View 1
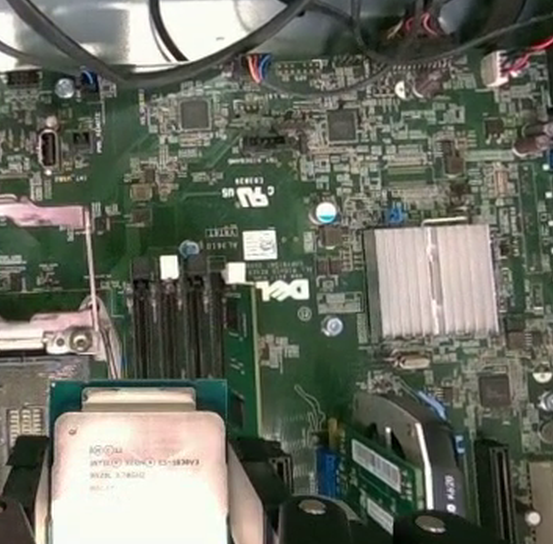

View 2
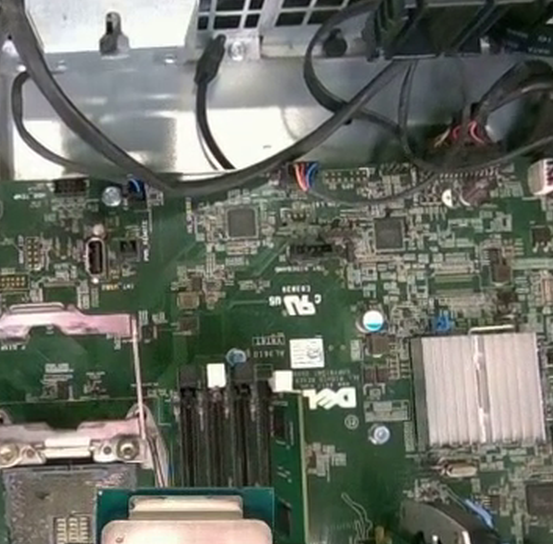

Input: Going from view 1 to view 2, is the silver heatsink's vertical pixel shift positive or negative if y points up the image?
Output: negative
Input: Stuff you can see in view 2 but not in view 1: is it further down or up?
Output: up
